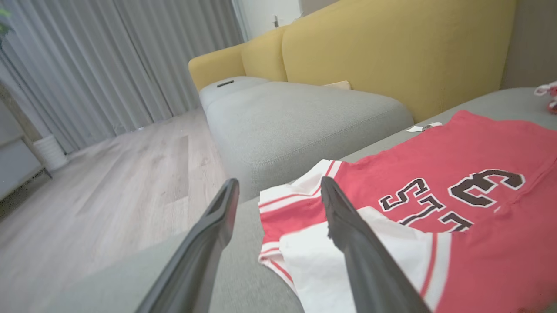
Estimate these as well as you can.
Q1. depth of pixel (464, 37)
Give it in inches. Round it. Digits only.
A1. 20

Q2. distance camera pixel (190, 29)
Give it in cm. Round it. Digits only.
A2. 299

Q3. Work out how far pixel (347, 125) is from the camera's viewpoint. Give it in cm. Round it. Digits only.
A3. 58

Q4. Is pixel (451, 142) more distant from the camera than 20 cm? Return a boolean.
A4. True

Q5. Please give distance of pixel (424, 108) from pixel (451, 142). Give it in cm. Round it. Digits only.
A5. 40

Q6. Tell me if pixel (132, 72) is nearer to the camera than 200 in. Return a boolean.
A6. True

